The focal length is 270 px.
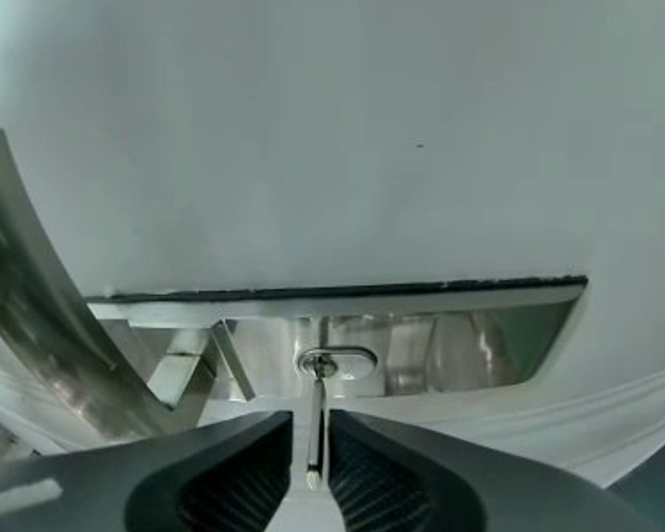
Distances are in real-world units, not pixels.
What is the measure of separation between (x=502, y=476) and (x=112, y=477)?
0.095 m

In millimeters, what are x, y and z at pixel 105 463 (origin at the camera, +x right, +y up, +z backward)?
(-56, -49, -43)

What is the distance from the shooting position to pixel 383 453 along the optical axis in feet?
0.224

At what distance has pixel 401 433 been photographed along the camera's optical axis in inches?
3.15

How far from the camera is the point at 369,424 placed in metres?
0.087

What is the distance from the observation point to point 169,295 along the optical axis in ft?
0.355

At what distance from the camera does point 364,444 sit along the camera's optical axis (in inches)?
2.97

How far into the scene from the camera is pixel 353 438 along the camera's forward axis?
0.264 feet

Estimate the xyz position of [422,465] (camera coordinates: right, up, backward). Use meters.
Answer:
(0.025, -0.053, -0.060)

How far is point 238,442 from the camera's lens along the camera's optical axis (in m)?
0.068

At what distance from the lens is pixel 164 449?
0.186 feet

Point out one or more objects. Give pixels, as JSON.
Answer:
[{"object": "steel lock plate", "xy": [454, 337]}, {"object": "thin metal key", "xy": [314, 424]}, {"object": "curved door handle", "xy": [11, 282]}, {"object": "keyhole", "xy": [318, 364]}]
